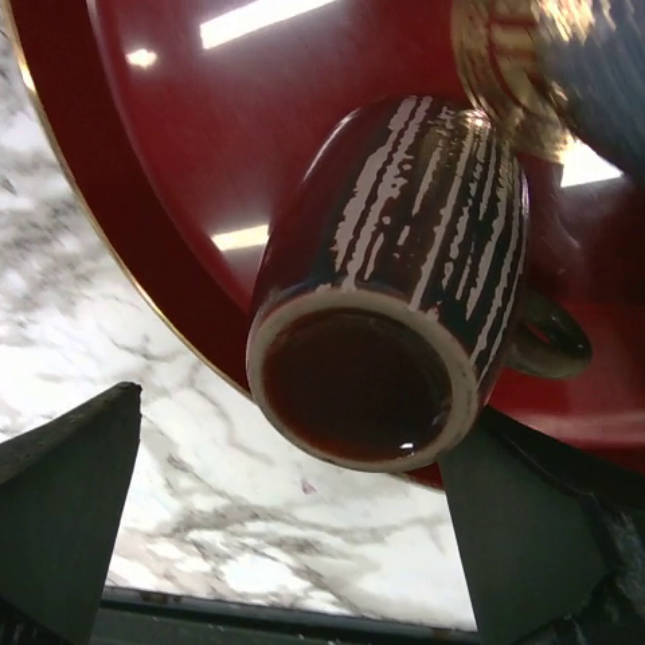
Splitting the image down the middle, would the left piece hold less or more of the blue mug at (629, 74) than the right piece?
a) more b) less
b
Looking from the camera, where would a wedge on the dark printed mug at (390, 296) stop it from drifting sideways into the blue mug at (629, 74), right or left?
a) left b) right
b
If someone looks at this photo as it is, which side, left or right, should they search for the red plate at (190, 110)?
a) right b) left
b
